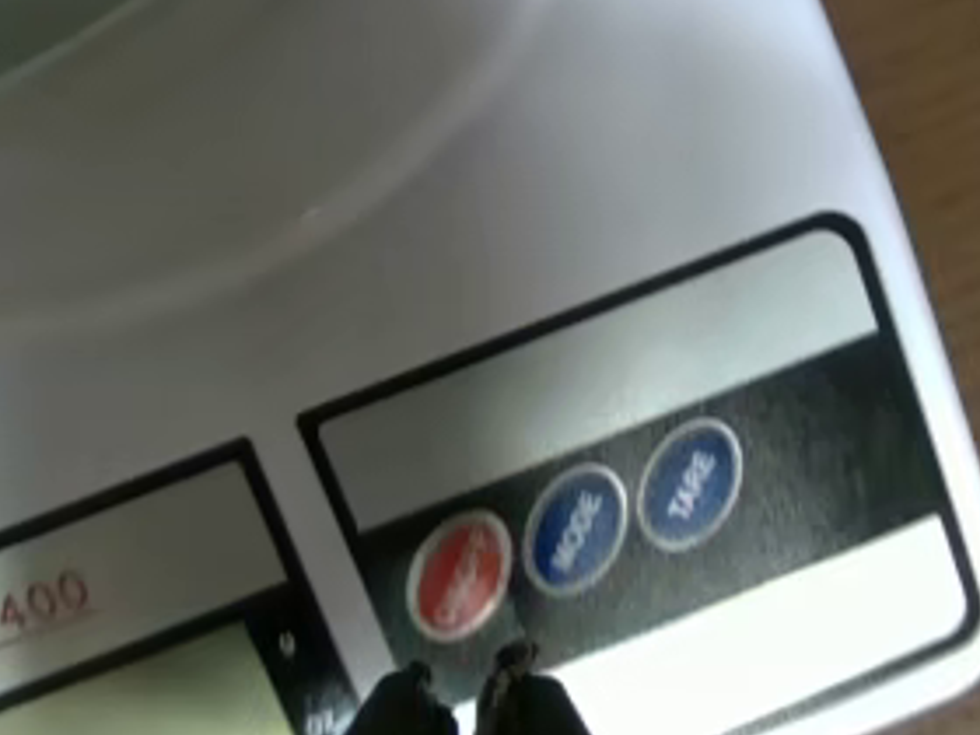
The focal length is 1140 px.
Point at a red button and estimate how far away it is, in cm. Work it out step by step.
Pixel: (456, 575)
Edges: (458, 516), (458, 638)
Size in the image = 638 - 516 = 122 px
Real size ~ 1.4 cm
Depth = focal length * real size / size in the image = 1140 * 1.4 / 122 = 13.1 cm
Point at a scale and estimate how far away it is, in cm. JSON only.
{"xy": [36, 498], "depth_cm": 12.6}
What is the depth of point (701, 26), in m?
0.130
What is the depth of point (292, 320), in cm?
12.8
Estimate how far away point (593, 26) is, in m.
0.129
